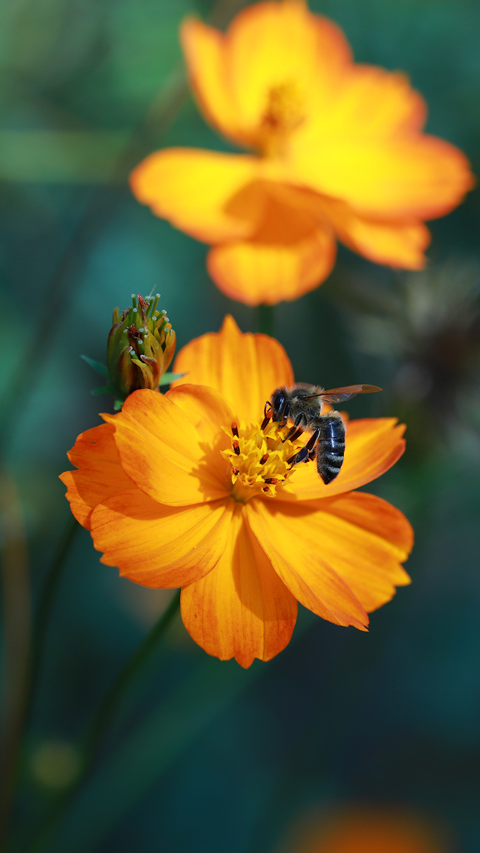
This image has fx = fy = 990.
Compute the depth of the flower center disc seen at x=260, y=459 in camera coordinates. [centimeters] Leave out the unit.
12.2
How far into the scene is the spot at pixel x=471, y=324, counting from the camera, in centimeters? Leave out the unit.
17.0
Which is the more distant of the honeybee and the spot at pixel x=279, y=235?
spot at pixel x=279, y=235
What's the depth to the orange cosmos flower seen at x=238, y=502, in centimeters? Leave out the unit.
12.3
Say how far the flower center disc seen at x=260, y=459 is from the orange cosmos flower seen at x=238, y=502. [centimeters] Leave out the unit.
0.6
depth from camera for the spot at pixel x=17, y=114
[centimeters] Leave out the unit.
19.2
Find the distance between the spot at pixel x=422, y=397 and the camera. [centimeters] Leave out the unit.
17.5
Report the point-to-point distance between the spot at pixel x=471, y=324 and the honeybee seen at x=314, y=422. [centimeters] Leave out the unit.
5.3
